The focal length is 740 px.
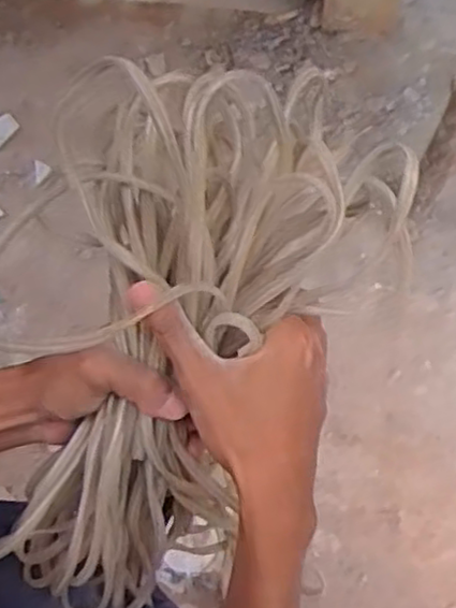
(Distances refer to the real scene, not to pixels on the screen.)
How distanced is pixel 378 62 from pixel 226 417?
1.805 metres

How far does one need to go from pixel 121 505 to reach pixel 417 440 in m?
1.331

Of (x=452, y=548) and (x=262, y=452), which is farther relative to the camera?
(x=452, y=548)

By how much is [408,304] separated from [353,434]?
0.342 metres

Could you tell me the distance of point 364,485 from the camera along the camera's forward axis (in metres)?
1.652

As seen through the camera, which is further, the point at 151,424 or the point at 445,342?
the point at 445,342

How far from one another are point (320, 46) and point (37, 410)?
1.820m

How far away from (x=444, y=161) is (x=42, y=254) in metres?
1.095

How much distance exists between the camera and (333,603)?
5.167 ft

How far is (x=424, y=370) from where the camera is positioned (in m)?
1.740

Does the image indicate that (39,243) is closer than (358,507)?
No

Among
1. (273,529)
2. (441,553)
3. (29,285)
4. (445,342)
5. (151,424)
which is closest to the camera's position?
(273,529)

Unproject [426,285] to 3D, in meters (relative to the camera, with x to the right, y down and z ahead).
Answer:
(0.486, -0.046, 1.793)

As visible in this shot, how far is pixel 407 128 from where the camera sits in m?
2.001

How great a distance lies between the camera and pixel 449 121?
135.3 cm

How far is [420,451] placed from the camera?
5.513 ft

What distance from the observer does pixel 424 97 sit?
79.42 inches

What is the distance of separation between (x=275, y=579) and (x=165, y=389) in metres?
0.126

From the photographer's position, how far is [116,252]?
0.440m

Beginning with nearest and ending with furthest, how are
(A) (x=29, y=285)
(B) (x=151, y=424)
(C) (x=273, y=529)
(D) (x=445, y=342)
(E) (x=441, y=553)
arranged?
(C) (x=273, y=529) < (B) (x=151, y=424) < (E) (x=441, y=553) < (D) (x=445, y=342) < (A) (x=29, y=285)

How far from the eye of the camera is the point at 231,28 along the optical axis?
2.174 metres

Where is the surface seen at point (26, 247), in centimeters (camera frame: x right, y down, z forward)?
(-54.7, -15.2, 205.5)

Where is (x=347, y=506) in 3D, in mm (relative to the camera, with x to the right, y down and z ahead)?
(266, 452, 1629)
